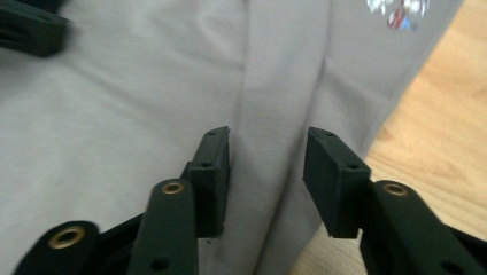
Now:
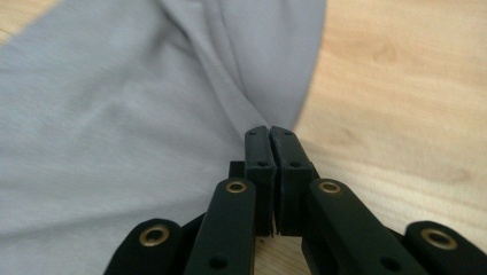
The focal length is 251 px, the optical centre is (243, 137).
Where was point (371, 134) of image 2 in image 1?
[474, 172]
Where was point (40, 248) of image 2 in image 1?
hidden
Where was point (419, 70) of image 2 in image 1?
out of view
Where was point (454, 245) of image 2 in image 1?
on the gripper
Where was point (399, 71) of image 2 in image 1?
out of view
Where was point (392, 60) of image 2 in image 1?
out of view
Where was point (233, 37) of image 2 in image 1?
[335, 46]
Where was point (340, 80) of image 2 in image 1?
[441, 112]
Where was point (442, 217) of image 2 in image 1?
out of view
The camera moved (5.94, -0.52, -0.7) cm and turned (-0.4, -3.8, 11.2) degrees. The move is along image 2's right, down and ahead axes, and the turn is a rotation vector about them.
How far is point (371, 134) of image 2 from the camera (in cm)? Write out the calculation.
Match in image 1: (474, 172)
Lens distortion: small
Corrected for the turn = (474, 172) rotated by (0.4, 3.8, -11.2) degrees = (509, 122)
Parallax in x = 509 - 371 = 138 px
Pixels from centre = 509 - 243 = 266 px
Depth = (focal length × move right - pixels from centre × move ahead) / parallax = (251 × 5.94 - 266 × (-0.7)) / 138 = (1490.94 - (-186.2)) / 138 = 1677.14 / 138 = 12.2 cm
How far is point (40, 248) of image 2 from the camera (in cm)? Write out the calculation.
Match in image 1: hidden, so can't triangulate
Estimated depth ≈ 9.3 cm
